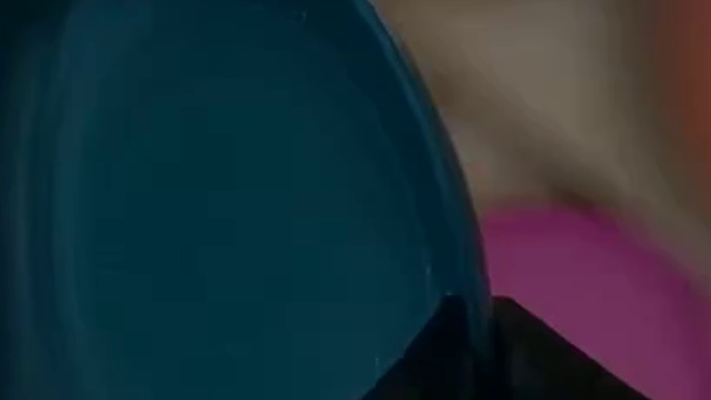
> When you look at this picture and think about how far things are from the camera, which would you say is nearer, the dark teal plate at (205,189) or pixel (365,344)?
pixel (365,344)
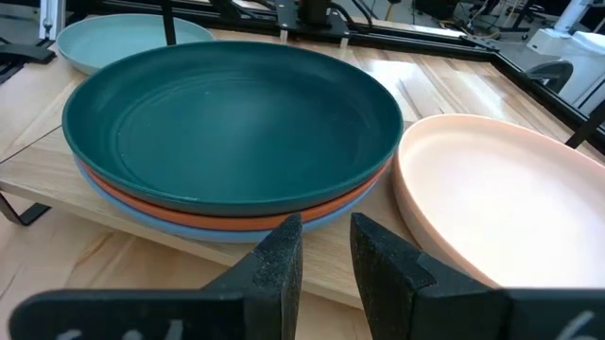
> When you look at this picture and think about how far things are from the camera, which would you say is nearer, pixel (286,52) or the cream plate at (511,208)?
cream plate at (511,208)
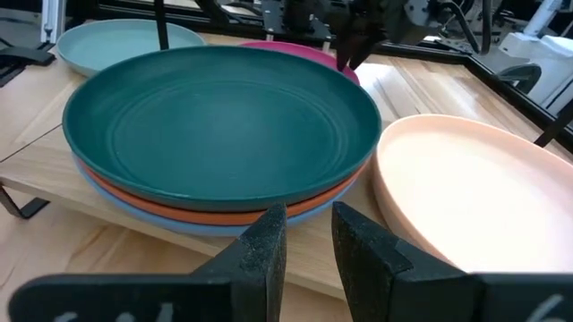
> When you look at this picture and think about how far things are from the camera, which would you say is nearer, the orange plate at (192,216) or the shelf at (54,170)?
orange plate
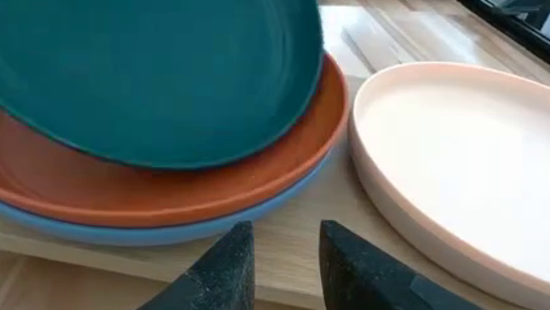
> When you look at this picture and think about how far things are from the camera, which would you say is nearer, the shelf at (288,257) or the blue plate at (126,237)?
blue plate
